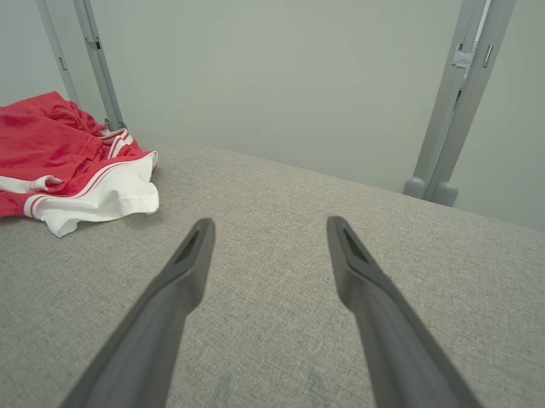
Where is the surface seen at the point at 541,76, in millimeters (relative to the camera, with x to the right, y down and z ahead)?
(419, -198, 438)

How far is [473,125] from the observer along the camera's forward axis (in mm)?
523

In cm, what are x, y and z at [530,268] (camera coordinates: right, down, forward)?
(20.2, 5.0, 22.3)

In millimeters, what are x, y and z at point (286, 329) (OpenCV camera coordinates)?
(9, 78, 177)

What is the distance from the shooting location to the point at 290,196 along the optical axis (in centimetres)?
30.4

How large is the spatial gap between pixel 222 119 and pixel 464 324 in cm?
67.3

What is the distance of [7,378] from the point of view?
14.8 cm

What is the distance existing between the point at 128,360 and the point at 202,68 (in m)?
0.74

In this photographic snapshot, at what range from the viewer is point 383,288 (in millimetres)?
78

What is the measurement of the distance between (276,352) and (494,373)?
0.392 ft

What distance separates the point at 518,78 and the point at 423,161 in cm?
19.8

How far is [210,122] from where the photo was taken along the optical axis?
75.1cm

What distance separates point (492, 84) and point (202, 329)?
0.58 metres

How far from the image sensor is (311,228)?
0.26 m

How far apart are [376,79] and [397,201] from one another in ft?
1.12

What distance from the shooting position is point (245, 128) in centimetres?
71.6

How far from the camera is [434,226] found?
0.881 ft

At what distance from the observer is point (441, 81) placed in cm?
50.6

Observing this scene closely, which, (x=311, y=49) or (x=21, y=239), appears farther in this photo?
(x=311, y=49)

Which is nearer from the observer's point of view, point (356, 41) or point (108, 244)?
point (108, 244)

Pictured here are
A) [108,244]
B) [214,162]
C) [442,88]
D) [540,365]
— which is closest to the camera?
[540,365]

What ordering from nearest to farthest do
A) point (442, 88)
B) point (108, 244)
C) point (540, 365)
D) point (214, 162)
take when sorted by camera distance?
point (540, 365) < point (108, 244) < point (214, 162) < point (442, 88)

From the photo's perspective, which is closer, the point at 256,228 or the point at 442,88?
the point at 256,228
